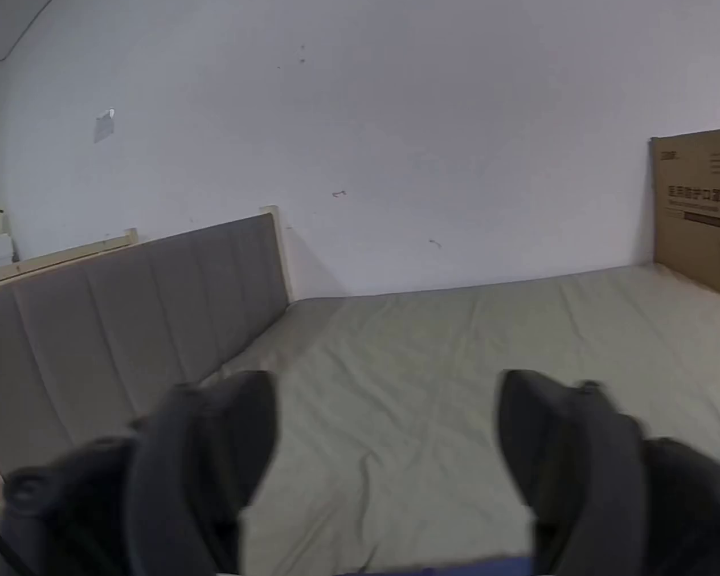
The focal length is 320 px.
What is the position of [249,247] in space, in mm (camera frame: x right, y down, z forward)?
(-358, -121, 1000)

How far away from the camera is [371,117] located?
1.032 m

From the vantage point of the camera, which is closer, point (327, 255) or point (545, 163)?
point (545, 163)

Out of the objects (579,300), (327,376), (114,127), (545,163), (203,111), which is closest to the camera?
(327,376)

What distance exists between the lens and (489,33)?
827 millimetres

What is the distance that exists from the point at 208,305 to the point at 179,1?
154.1 cm

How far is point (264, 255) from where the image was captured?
1.092 metres

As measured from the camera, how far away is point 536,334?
704 mm

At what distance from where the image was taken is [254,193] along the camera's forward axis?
4.009 ft

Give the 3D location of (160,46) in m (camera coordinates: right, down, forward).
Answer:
(-1.043, -1.133, 1.099)

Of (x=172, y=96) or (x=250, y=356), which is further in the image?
(x=172, y=96)

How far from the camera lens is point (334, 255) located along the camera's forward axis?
123.1 cm

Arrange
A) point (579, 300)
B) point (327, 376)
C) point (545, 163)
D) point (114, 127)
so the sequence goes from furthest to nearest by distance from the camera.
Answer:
point (114, 127), point (545, 163), point (579, 300), point (327, 376)

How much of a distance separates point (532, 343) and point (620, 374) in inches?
8.90

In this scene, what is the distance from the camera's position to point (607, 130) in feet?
2.772

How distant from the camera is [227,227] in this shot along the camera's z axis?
902 mm

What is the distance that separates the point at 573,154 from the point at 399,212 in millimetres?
683

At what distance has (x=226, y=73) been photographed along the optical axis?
108.3 cm

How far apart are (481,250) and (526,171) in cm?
33.1

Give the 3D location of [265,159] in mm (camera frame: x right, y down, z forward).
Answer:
(-382, -493, 1167)

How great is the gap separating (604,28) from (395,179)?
1052 millimetres

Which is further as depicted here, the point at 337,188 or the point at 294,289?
the point at 294,289

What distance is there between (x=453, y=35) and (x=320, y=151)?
657mm
